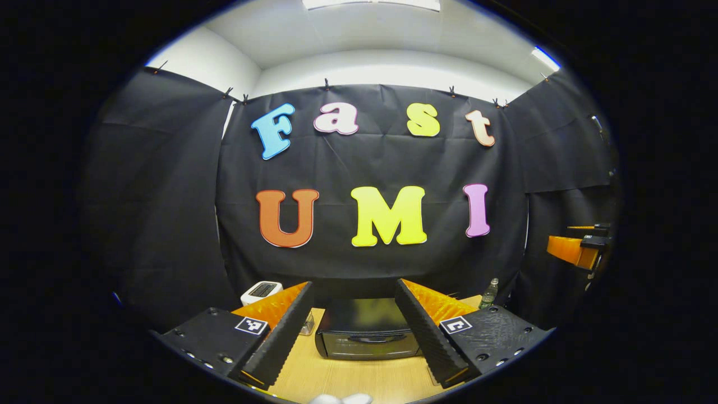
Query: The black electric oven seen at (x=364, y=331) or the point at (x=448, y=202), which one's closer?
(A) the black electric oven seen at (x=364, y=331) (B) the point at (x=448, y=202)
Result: A
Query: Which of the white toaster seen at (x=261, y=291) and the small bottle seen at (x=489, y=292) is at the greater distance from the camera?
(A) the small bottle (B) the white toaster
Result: B
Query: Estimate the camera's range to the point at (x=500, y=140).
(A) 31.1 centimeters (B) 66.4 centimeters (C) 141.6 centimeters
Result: B
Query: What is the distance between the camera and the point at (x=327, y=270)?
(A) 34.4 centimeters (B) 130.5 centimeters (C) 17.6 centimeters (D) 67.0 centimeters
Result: D
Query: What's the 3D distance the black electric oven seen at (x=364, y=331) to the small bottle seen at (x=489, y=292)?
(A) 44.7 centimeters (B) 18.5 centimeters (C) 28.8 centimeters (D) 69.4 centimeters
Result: A
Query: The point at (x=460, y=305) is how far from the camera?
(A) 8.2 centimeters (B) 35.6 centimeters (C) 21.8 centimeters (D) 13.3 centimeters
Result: A
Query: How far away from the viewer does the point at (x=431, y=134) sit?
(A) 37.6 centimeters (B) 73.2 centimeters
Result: B
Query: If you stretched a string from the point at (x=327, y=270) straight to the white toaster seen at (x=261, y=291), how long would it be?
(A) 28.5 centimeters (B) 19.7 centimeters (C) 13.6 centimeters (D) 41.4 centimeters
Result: A
